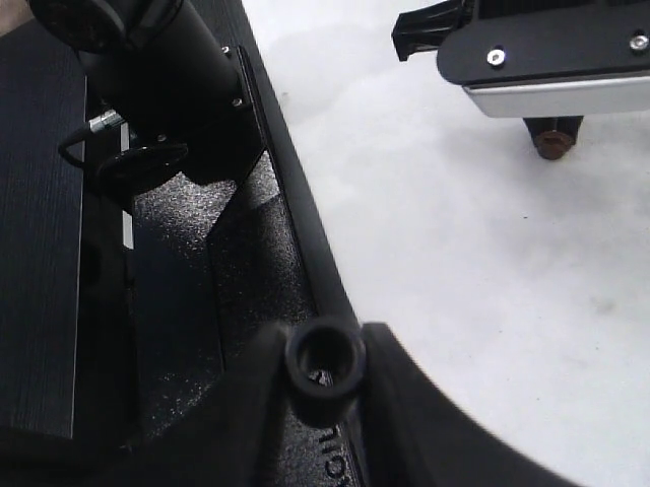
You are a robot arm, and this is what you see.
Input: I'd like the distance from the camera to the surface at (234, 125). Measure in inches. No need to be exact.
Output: That's 16 in.
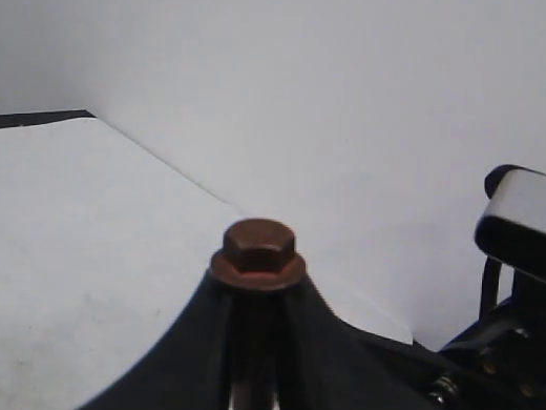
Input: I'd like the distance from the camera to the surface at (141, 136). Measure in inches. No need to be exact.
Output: That's 33 in.
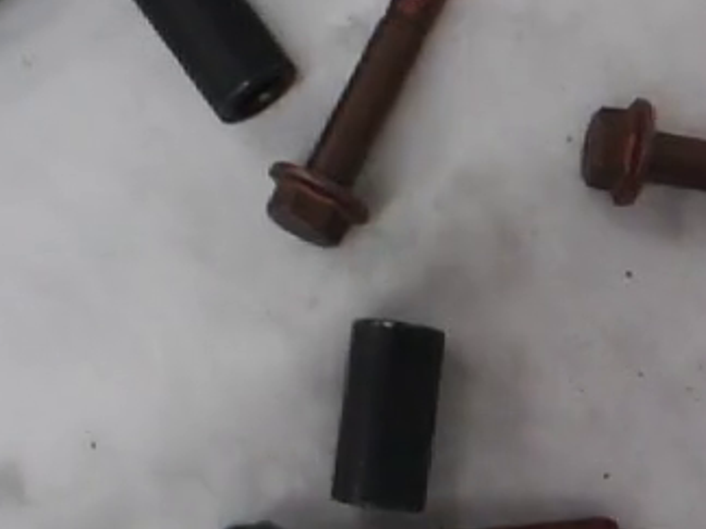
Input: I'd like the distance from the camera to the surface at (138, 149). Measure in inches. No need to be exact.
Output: That's 9 in.
